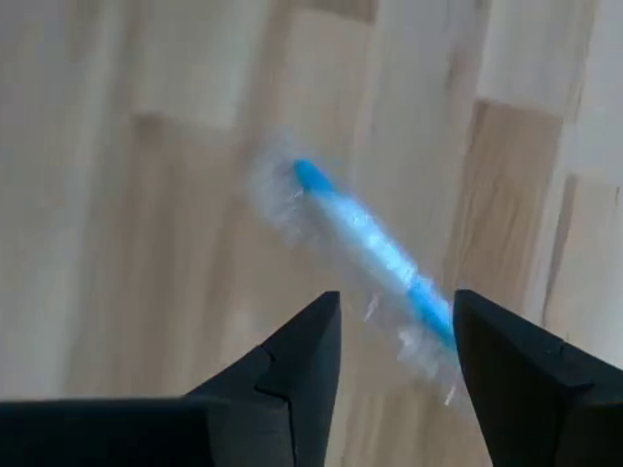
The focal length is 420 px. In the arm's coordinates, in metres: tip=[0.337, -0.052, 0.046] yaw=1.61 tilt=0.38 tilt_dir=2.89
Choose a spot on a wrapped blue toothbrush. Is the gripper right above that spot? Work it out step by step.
Wrapped blue toothbrush: at (362, 252)
Going straight down, the gripper lands at: (374, 281)
Gap right in the image: about -0.006 m
Gap up in the image: about 0.012 m
Image right, in the arm's axes = (cos(yaw), sin(yaw)) = (cos(1.61), sin(1.61)) = (-0.039, 0.999)
Image up, in the arm's axes = (-sin(yaw), cos(yaw)) = (-0.999, -0.039)
Move = gap right * image right + gap up * image up = -0.006 * (-0.039, 0.999) + 0.012 * (-0.999, -0.039) = (-0.012, -0.006) m
New position = tip + move = (0.337, -0.052) + (-0.012, -0.006) = (0.325, -0.058) m
Length of the move = sqrt((-0.012)^2 + (-0.006)^2) = 0.013 m
Lined up (within 0.02 m)? 0.013 < 0.02, so yes
